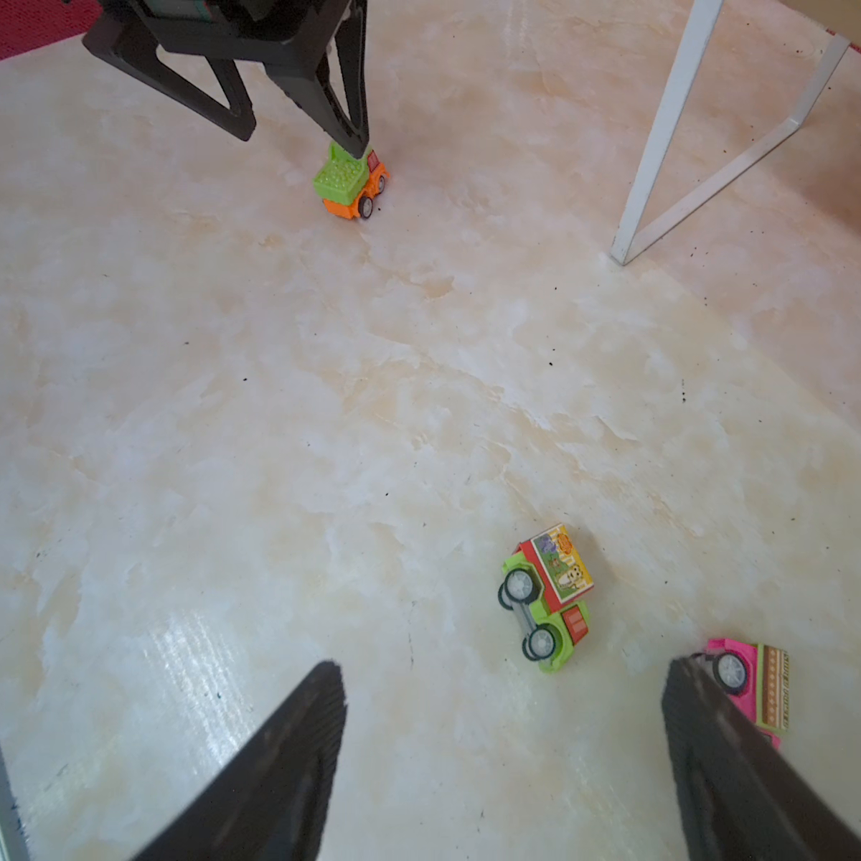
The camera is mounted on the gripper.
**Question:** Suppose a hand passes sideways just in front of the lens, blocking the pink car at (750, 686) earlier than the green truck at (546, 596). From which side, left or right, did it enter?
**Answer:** Right.

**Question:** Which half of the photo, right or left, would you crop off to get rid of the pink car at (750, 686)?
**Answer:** Right.

